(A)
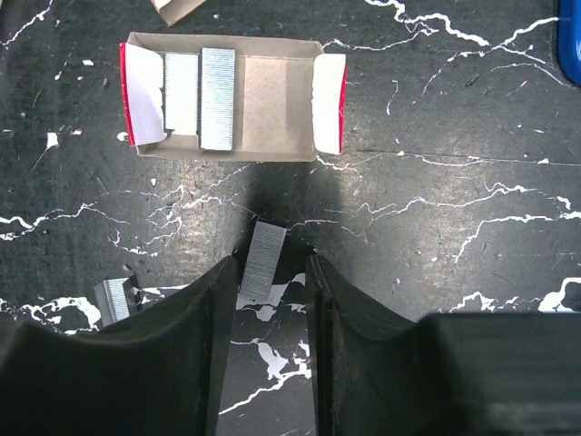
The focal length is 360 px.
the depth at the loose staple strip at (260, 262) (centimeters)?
15.3
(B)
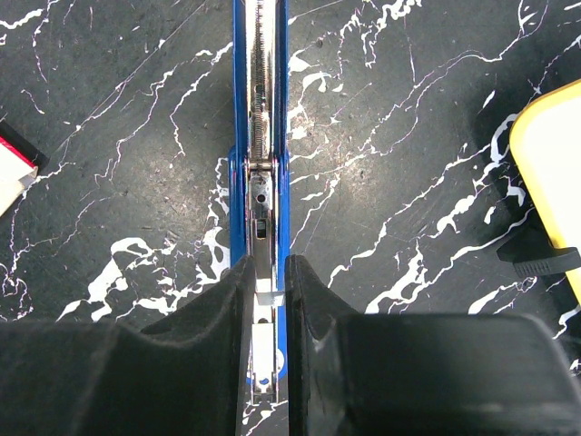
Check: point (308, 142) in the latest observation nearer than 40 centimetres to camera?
yes
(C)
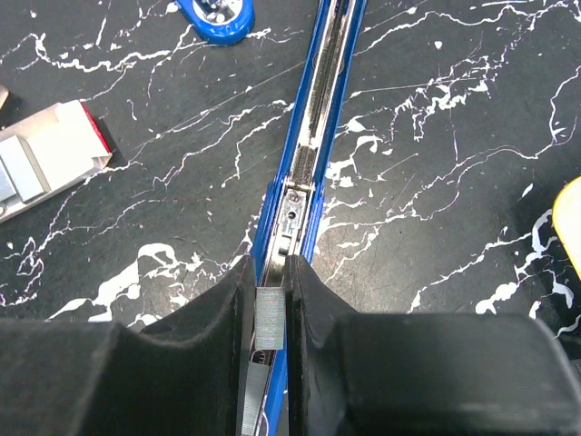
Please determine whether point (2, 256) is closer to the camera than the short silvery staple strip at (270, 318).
no
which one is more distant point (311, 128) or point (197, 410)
point (311, 128)
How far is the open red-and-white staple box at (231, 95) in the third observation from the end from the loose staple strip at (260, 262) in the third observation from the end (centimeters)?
6.8
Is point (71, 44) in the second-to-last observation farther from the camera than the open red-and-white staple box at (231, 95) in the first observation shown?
yes
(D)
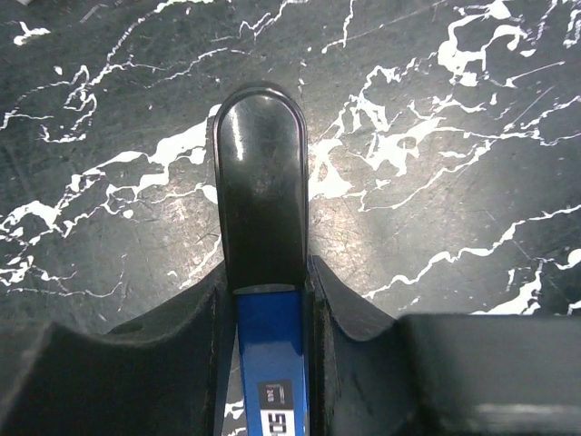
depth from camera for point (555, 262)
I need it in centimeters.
17.9
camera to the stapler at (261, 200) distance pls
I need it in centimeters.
10.5
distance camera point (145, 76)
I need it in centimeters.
16.4
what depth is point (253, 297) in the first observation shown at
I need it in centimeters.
15.6
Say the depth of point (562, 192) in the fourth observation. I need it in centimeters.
17.5
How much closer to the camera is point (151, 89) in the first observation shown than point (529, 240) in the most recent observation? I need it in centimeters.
4.7
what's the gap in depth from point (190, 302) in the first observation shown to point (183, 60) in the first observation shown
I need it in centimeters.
3.7
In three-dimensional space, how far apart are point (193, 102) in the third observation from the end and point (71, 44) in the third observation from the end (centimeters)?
6.0
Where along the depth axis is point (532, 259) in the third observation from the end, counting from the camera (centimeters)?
19.7
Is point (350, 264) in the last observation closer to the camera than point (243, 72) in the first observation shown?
no
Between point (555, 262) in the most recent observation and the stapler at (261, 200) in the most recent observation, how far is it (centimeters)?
16.2
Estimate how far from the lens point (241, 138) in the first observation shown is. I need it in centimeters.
14.2
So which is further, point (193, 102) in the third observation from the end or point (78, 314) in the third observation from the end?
point (78, 314) in the third observation from the end
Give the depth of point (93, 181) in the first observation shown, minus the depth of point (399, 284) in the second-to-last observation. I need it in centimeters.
-5.5
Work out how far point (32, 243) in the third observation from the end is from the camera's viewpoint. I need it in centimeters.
19.3
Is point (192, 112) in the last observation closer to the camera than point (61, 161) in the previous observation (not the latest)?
yes
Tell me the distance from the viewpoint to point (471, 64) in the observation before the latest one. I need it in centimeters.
21.5
